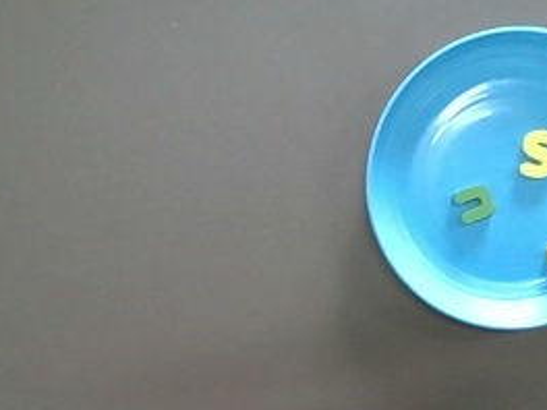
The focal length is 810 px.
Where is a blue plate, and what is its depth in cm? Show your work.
Location: (516, 104)
Edge pixels: (516, 27), (516, 328)
Size in the image = 328 - 27 = 301 px
Physical size: about 19.6 cm
Depth = focal length * physical size / size in the image = 810 * 19.6 / 301 = 52.7 cm
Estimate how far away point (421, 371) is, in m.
0.57
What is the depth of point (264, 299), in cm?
56.1
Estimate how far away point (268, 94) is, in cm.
54.0
